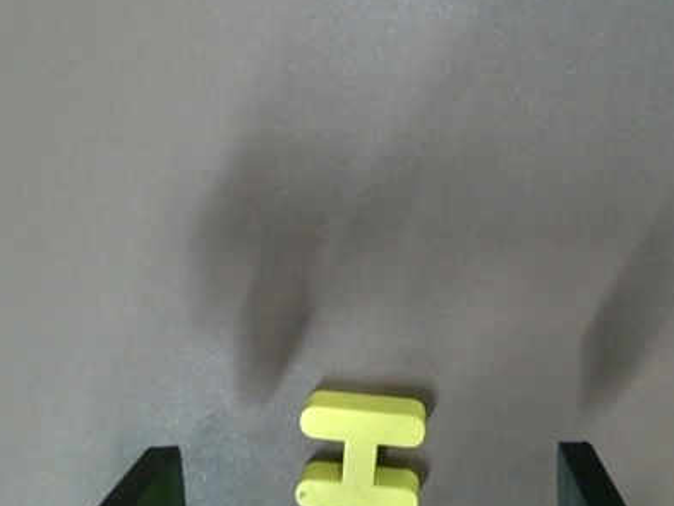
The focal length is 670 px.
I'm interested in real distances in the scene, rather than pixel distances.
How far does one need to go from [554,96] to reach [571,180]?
0.068 feet

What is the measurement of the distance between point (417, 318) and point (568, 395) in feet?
0.145

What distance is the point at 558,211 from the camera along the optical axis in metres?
0.157

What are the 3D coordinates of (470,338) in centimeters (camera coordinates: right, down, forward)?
(3.4, 2.2, 16.8)

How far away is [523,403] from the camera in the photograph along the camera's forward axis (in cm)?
17.0

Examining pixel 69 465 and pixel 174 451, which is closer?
pixel 174 451

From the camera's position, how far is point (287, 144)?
163 millimetres

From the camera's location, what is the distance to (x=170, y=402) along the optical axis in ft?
0.604

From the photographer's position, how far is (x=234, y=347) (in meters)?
0.178

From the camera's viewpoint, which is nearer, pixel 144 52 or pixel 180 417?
pixel 144 52

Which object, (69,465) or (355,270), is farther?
(69,465)

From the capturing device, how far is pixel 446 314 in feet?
0.550

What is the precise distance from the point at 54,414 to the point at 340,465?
0.078m

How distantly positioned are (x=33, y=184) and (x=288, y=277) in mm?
68

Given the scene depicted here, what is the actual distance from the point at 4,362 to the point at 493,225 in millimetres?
134

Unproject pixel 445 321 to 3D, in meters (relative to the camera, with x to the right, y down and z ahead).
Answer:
(0.028, 0.017, 0.168)

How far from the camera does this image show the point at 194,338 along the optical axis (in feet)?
0.587

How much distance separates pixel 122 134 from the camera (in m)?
0.169

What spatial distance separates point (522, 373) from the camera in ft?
0.552

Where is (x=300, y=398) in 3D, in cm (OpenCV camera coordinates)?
(-0.9, 3.8, 17.9)

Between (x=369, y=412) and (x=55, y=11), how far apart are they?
124mm
